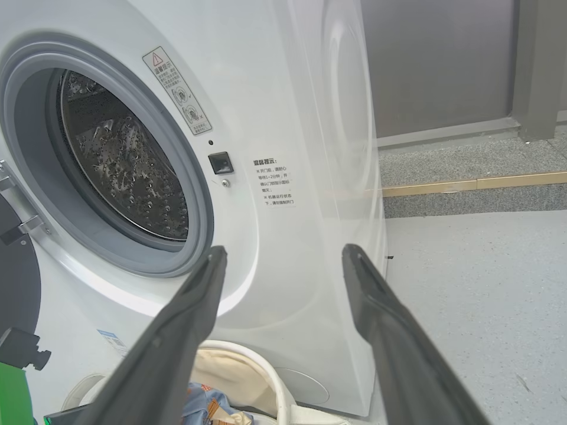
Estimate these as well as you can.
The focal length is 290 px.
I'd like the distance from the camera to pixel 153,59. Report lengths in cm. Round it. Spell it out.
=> twenty-six centimetres
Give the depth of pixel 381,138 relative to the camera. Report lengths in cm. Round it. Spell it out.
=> one hundred twelve centimetres
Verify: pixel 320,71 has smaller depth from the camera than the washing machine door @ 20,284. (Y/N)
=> Y
